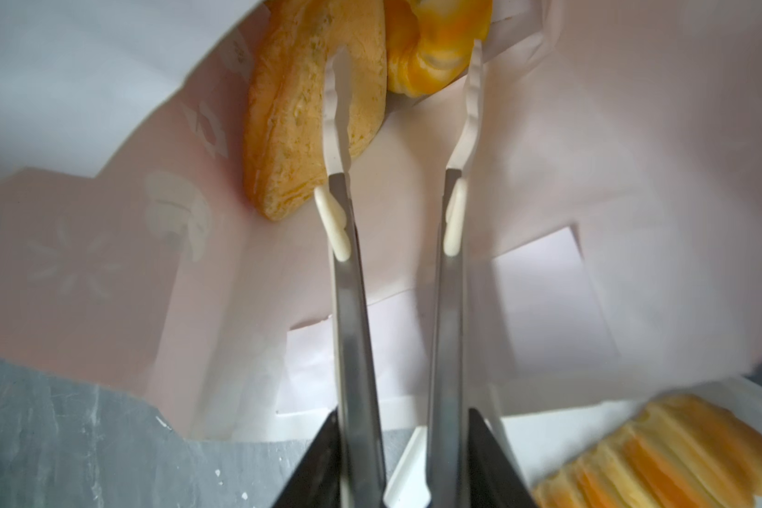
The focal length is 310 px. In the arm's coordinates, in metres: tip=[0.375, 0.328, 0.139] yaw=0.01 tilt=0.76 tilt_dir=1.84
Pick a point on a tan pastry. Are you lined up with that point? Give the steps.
Tan pastry: at (324, 13)
Spot straight below the gripper: (398, 424)
Offset right in the image ≈ -0.038 m
Offset up in the image ≈ 0.168 m
Image right, in the arm's axes = (cos(yaw), sin(yaw)) = (cos(0.01), sin(0.01)) = (1.000, 0.010)
Image up, in the arm's axes = (-sin(yaw), cos(yaw)) = (-0.010, 1.000)
Move = offset right × image right + offset up × image up = -0.038 × (1.000, 0.010) + 0.168 × (-0.010, 1.000) = (-0.040, 0.168) m
Goal = tip + move = (0.375, 0.328) + (-0.040, 0.168) = (0.335, 0.496) m
Distance to move = √((-0.040)² + 0.168²) = 0.173 m
Lined up (within 0.02 m)? 0.173 ≥ 0.02, so no
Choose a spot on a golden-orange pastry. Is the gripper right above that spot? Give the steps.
Golden-orange pastry: at (438, 13)
Spot straight below the gripper: (398, 424)
Offset right in the image ≈ 0.017 m
Offset up in the image ≈ 0.166 m
Image right, in the arm's axes = (cos(yaw), sin(yaw)) = (cos(0.01), sin(0.01)) = (1.000, 0.010)
Image up, in the arm's axes = (-sin(yaw), cos(yaw)) = (-0.010, 1.000)
Move = offset right × image right + offset up × image up = 0.017 × (1.000, 0.010) + 0.166 × (-0.010, 1.000) = (0.015, 0.166) m
Goal = tip + move = (0.375, 0.328) + (0.015, 0.166) = (0.390, 0.494) m
Distance to move = √(0.015² + 0.166²) = 0.167 m
Lined up (within 0.02 m)? 0.167 ≥ 0.02, so no
